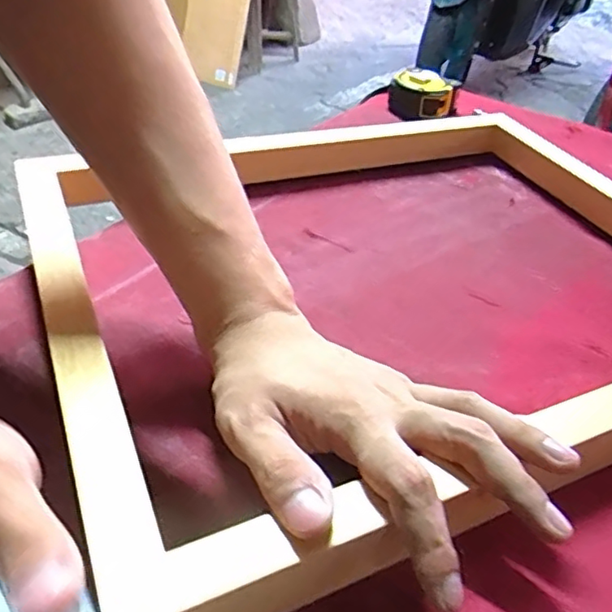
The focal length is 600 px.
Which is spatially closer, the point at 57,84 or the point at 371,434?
the point at 371,434

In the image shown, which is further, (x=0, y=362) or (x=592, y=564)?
(x=0, y=362)

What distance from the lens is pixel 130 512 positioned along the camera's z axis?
22.6 centimetres

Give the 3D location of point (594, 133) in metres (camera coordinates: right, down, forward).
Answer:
(0.316, -0.189, 0.630)

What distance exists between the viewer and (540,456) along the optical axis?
234 mm

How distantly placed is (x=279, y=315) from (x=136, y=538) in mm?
123

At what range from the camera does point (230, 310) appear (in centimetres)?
29.3

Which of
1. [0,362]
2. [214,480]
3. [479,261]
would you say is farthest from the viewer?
[479,261]

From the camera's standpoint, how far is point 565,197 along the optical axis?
1.656ft

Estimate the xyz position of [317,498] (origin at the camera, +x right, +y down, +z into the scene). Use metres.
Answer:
(0.004, 0.071, 0.216)

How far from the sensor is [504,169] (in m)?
0.553

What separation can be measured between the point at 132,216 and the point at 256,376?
10.4 cm

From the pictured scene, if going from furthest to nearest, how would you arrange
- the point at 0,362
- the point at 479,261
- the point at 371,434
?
the point at 479,261 > the point at 0,362 > the point at 371,434

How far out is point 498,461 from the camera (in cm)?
22.9

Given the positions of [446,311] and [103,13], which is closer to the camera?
[103,13]

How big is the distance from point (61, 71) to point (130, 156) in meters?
0.048

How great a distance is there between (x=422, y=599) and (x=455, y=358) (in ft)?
0.537

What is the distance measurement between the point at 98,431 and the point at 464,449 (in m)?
0.150

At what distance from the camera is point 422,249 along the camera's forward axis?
0.444m

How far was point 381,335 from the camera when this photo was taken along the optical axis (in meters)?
0.379

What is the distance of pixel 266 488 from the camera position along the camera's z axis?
0.734 ft

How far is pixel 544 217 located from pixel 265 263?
0.294 m

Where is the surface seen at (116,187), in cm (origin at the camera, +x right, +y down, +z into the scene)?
(-9.0, -5.6, 30.4)
